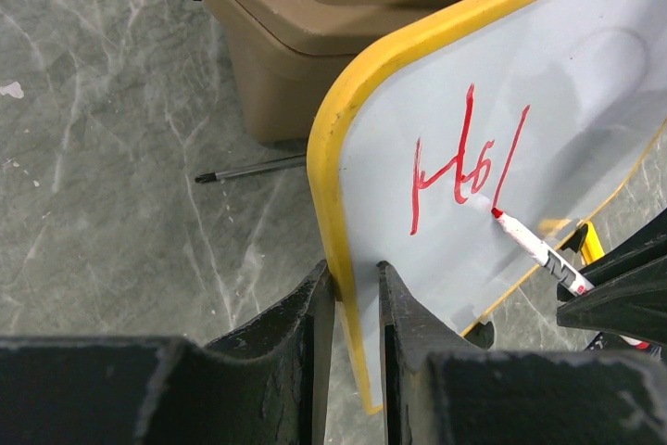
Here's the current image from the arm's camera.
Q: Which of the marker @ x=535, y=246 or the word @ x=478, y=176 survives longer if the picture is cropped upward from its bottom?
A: the word
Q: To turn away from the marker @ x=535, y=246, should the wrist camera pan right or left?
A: left
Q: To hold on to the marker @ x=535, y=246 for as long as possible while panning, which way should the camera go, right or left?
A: right
